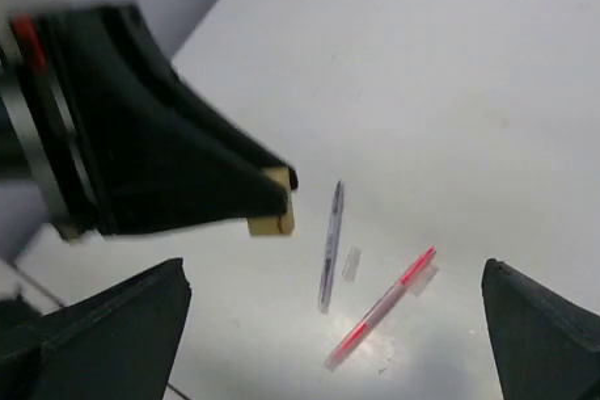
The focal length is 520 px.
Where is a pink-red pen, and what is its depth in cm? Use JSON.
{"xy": [349, 344], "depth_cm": 46.2}
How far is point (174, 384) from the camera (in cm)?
50.8
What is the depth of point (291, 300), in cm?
50.6
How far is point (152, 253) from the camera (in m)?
0.61
